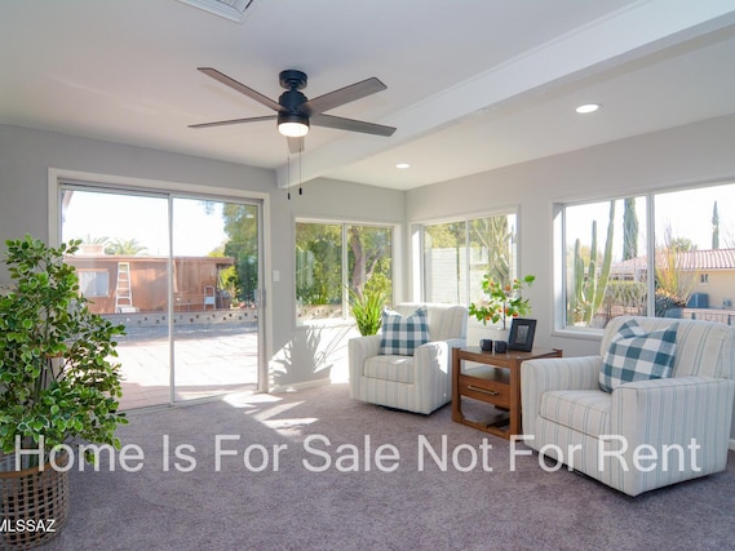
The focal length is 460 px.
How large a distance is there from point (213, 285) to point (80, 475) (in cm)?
209

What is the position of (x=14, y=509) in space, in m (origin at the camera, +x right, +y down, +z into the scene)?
(-1.57, 1.04, 2.01)

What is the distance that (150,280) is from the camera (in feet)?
13.7

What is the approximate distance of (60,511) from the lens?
216 cm

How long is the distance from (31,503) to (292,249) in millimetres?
3297

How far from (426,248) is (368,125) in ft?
11.5

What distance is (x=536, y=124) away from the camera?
11.5ft

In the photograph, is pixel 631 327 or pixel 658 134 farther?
pixel 658 134

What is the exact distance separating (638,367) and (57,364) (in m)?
4.23

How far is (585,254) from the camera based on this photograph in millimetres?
4370

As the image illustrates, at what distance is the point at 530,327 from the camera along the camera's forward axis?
3.74m

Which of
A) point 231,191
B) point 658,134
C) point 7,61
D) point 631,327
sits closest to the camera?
point 7,61

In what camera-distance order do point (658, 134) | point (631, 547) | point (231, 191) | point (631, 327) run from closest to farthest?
point (631, 547)
point (631, 327)
point (658, 134)
point (231, 191)

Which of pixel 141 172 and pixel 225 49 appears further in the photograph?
pixel 141 172

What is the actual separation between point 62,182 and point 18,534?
277 centimetres

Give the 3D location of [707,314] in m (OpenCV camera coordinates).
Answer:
(2.60, 0.30, 3.61)

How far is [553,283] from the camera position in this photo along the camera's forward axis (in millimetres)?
4437

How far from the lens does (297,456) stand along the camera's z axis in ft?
10.0

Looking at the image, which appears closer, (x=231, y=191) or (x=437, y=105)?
(x=437, y=105)

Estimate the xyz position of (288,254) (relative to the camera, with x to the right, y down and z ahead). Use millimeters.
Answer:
(-855, -223, 4971)

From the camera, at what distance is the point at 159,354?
4.25 metres

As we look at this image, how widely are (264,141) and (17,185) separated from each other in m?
1.90

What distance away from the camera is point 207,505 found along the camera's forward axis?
2.42 m
